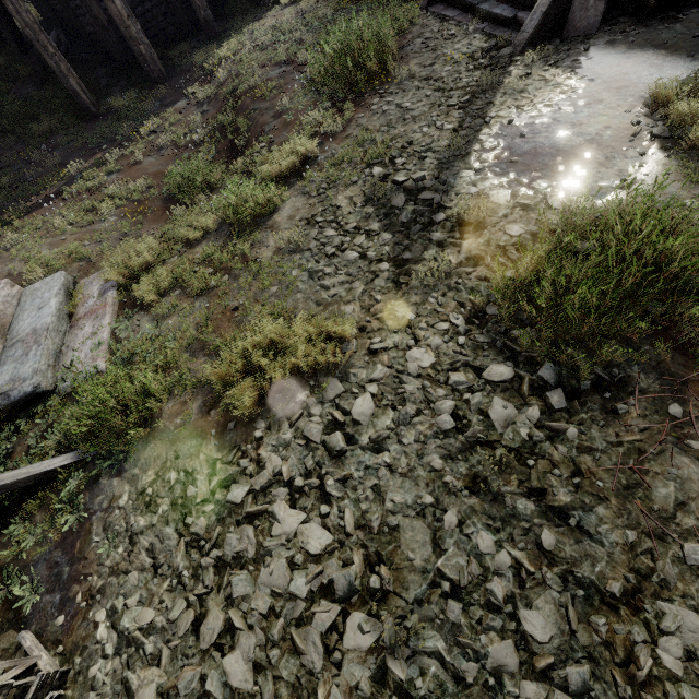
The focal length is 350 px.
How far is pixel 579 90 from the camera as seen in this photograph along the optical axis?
4.93 m

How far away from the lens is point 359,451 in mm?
3070

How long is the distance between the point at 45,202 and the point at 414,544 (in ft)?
35.5

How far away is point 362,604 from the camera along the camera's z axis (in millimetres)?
2490

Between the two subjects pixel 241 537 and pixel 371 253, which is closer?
pixel 241 537

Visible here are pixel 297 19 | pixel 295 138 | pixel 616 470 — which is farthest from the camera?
pixel 297 19

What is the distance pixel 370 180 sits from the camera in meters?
4.88

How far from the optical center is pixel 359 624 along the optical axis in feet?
7.88

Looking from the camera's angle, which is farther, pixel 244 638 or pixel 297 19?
pixel 297 19

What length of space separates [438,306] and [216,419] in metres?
2.60

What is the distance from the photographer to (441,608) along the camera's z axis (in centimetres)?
236

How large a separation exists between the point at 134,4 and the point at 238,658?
57.5ft

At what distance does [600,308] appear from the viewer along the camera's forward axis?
2.97 meters

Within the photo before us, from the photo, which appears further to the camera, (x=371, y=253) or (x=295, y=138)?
(x=295, y=138)

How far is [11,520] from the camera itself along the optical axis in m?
3.59

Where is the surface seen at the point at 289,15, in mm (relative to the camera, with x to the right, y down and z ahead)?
(-1732, -9711, 10172)

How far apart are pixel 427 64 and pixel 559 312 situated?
6236 mm

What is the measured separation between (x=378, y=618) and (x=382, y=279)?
3149 mm

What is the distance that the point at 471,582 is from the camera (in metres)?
2.39

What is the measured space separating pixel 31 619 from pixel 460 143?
23.3 feet

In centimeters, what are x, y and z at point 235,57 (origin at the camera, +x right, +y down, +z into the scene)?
(-319, -816, 976)

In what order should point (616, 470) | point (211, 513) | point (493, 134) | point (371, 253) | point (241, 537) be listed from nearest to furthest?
1. point (616, 470)
2. point (241, 537)
3. point (211, 513)
4. point (371, 253)
5. point (493, 134)

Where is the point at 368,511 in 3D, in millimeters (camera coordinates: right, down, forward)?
(153, 1298, 2797)
